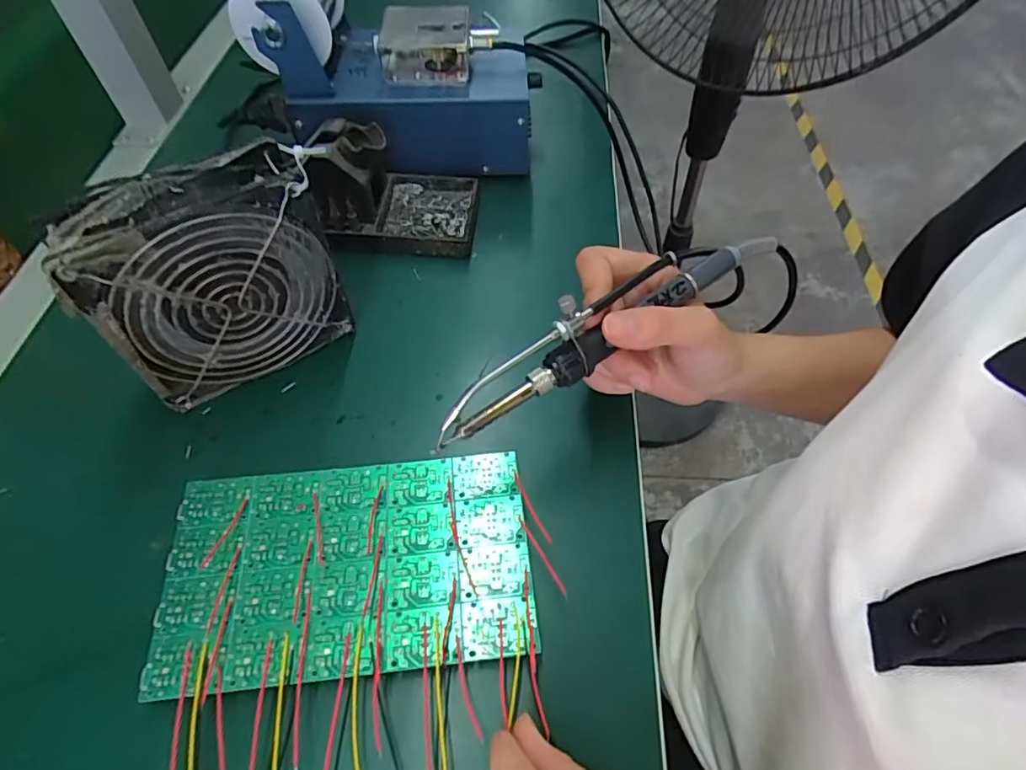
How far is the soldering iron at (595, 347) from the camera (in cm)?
27.4
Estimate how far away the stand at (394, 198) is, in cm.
40.8
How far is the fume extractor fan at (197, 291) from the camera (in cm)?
31.3
